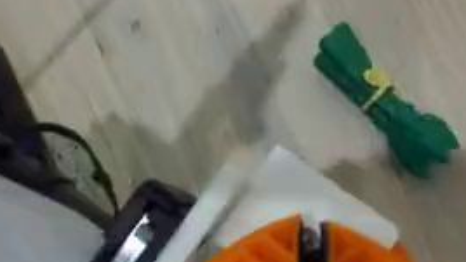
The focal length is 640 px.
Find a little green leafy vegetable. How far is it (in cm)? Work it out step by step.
Position in the image: (386, 104)
Endpoints: (320, 42), (443, 164)
Span in pixels = sqrt((443 - 320)^2 + (164 - 42)^2) = 173 px
Actual span ≈ 9.7 cm
Distance = focal length * actual span / span in pixels = 640 * 9.7 / 173 = 35.9 cm
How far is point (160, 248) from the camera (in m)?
0.201
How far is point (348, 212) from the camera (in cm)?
21.5
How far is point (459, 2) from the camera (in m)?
0.364
